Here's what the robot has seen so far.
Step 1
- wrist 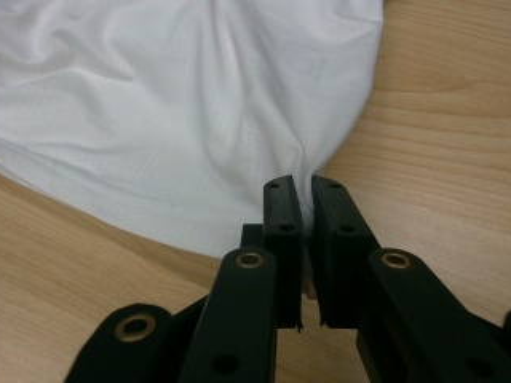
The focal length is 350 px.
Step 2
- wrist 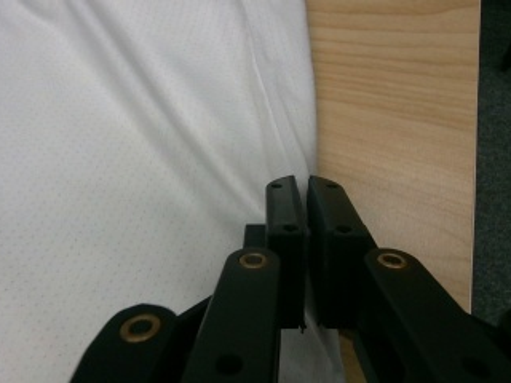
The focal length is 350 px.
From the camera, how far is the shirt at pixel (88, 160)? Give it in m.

0.130 metres.

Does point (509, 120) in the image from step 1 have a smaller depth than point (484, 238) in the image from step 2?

Yep.

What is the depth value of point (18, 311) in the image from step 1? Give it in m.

0.134 metres.

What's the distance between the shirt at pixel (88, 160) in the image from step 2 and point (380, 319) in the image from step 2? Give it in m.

0.114 metres.

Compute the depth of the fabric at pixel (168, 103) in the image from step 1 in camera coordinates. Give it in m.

0.167 metres.

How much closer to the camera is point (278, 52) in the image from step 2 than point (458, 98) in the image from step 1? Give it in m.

0.027 metres.

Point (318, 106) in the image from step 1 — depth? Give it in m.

0.162 metres.

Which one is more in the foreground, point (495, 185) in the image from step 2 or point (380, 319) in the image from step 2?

Point (380, 319) in the image from step 2.

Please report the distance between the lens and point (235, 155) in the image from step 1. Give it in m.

0.146 metres.

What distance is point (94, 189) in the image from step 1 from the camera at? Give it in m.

0.149 metres.

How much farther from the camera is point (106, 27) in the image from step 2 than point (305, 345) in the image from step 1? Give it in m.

0.033 metres.

